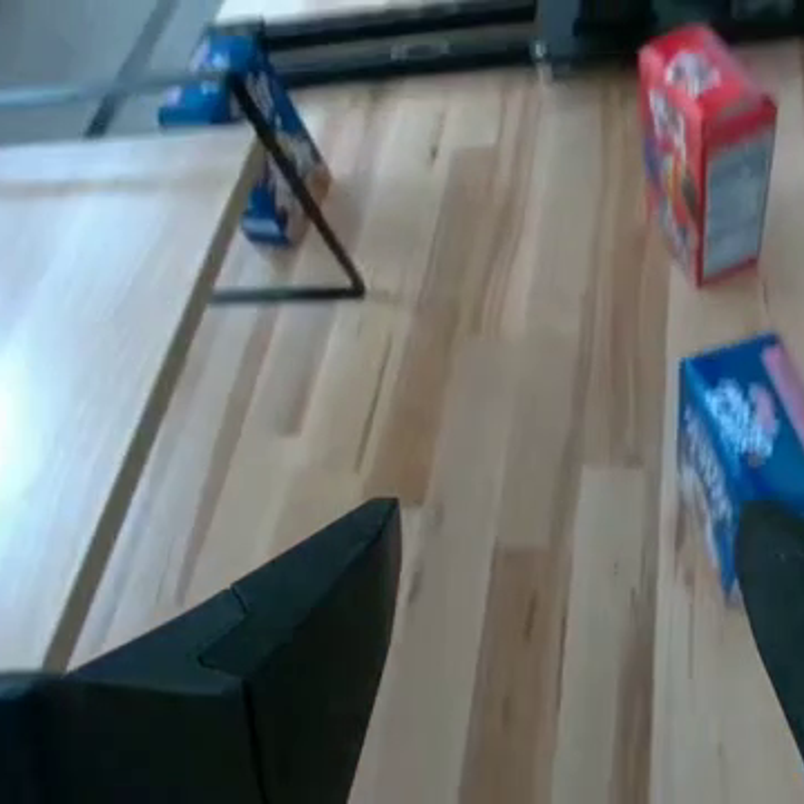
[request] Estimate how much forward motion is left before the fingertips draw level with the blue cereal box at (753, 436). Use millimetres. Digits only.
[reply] 146
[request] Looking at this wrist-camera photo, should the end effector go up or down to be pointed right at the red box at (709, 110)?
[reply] up
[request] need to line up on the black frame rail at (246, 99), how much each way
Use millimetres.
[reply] 147 to the left / 78 up
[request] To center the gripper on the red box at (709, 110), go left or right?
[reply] right
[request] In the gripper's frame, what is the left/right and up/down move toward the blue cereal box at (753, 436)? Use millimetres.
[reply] 77 to the right / 44 down
